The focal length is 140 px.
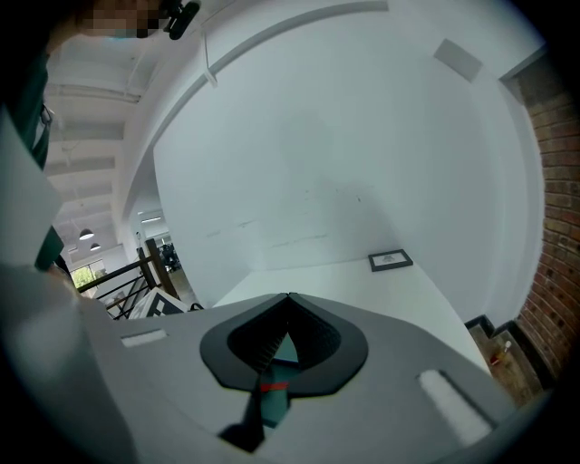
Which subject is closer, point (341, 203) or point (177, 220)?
point (341, 203)

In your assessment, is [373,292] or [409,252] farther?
[409,252]

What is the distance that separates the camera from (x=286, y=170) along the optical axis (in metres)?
0.569

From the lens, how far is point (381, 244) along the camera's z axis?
0.502 metres

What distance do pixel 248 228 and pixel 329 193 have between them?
44.1 cm

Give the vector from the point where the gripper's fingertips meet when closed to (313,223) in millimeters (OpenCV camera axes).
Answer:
(102, -70, 479)

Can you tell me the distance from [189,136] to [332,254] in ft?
3.850

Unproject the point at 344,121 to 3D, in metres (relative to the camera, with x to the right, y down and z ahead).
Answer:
(0.211, -0.415, 0.441)

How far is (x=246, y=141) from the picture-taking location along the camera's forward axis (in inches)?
23.48

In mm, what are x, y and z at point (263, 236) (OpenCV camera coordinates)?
(-142, 49, 687)

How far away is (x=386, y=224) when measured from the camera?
48.1cm

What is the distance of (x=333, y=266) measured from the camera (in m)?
0.565

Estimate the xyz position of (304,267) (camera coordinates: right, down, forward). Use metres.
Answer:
(0.066, 0.194, 0.639)

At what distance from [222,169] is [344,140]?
63.0 cm

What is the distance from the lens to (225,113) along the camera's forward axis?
0.596m

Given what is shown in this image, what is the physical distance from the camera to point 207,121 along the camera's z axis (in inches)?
25.51

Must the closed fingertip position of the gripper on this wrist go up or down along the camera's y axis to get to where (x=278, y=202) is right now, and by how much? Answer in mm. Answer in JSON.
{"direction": "up", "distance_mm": 166}

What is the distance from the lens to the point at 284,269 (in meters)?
0.683

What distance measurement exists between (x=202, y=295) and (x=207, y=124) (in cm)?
141.0

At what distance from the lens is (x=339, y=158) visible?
0.487m

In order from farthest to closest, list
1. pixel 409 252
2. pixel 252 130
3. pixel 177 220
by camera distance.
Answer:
pixel 177 220 > pixel 252 130 > pixel 409 252

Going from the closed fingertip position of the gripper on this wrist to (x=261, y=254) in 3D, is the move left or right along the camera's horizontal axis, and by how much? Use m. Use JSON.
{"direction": "left", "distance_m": 0.152}

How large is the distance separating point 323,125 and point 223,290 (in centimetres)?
120.2

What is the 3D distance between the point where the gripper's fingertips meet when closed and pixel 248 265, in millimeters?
725

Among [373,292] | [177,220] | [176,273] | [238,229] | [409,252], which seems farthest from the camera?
[176,273]

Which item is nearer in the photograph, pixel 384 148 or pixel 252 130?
pixel 384 148

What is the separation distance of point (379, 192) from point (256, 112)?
670 millimetres
